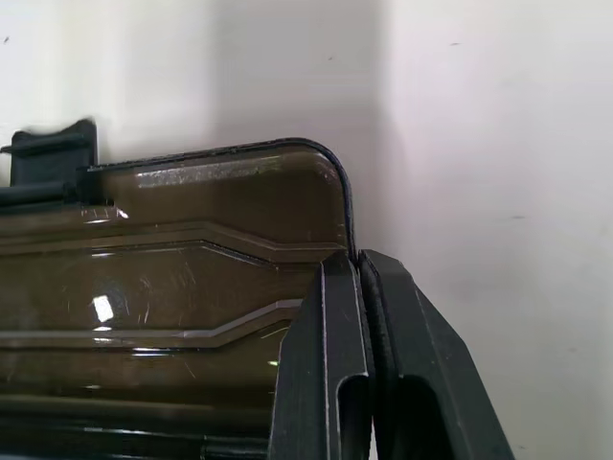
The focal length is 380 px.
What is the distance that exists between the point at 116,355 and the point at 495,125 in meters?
0.130

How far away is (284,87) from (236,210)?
0.039 metres

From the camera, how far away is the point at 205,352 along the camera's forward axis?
4.36 inches

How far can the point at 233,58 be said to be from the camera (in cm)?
11.6

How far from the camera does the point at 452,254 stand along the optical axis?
102 mm

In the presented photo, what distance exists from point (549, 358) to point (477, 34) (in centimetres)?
8.8

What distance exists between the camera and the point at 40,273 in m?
0.125

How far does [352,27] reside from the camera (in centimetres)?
10.8

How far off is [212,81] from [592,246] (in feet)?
0.380

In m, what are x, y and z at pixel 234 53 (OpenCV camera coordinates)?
(-0.021, -0.055, 0.116)

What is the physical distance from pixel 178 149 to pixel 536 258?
108 mm

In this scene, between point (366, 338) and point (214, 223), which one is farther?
point (214, 223)

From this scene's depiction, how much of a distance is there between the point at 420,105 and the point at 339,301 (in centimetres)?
6.3

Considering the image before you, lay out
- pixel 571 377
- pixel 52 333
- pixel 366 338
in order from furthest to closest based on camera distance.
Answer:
pixel 52 333
pixel 571 377
pixel 366 338

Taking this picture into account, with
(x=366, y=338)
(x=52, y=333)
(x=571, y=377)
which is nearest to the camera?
(x=366, y=338)

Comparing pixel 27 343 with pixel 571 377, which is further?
pixel 27 343

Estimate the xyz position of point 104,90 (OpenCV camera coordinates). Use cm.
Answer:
(-6.7, -4.7, 12.6)

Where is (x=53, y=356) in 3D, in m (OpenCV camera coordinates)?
(-0.084, 0.042, 0.125)

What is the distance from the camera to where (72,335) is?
12.3cm

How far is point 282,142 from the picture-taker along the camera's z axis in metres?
0.105

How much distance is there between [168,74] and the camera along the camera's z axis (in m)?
0.122

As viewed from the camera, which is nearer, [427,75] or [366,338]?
[366,338]

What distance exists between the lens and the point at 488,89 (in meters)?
0.100
